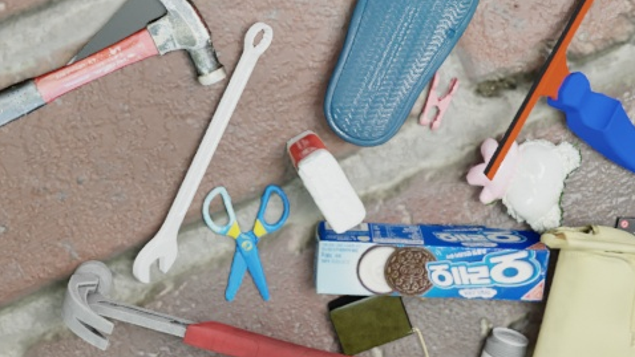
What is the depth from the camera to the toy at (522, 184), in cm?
119.3
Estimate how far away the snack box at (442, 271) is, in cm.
119.2
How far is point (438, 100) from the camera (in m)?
1.172
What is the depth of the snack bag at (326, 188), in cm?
113.5
